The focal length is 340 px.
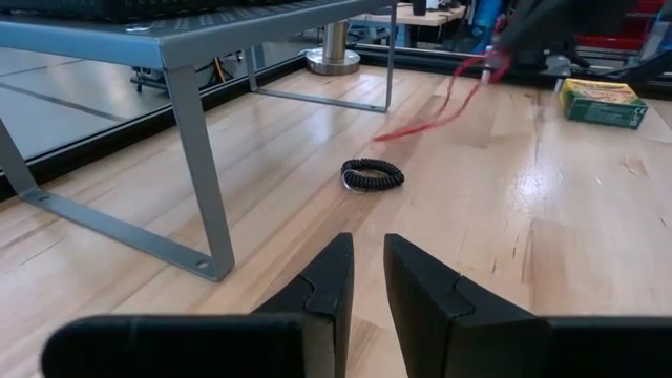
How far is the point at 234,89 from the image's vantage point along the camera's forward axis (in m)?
0.486

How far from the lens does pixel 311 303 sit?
0.206ft

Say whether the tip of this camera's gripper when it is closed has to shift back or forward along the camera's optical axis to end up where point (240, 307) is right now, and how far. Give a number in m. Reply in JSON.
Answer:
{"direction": "forward", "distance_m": 0.080}

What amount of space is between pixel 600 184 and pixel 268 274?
0.291m

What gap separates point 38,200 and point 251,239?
0.189 m

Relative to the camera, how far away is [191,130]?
0.508 feet

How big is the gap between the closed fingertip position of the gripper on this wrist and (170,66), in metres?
0.108

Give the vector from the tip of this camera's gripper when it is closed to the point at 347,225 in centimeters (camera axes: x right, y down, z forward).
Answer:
(-0.4, 0.5, 13.9)

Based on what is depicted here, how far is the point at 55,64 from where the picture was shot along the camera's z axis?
3.928 metres

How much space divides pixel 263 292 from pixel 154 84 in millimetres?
3464

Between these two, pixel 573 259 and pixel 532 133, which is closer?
pixel 573 259

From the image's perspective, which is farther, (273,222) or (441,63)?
(441,63)

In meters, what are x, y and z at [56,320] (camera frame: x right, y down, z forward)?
(-0.153, 0.070, 0.182)

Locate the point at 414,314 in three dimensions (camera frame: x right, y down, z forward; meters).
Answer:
(0.017, 0.027, 0.076)

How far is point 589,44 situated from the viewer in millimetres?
3256

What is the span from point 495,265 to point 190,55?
20.6 cm

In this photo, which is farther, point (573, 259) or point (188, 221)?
point (188, 221)

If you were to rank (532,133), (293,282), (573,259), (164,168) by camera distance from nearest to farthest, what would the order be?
1. (293,282)
2. (573,259)
3. (164,168)
4. (532,133)

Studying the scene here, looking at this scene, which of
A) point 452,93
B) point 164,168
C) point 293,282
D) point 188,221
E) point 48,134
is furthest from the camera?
point 48,134

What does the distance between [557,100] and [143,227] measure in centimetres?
52.7

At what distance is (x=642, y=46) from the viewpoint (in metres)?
3.007

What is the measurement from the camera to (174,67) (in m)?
0.137

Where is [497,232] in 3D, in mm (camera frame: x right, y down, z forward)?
(113, 29, 241)

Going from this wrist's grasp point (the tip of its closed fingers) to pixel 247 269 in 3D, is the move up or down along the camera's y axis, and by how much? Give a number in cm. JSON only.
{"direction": "down", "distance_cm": 2.9}

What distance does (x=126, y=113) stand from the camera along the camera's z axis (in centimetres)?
272.0

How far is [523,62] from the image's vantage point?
1.742ft

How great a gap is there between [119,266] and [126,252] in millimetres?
13
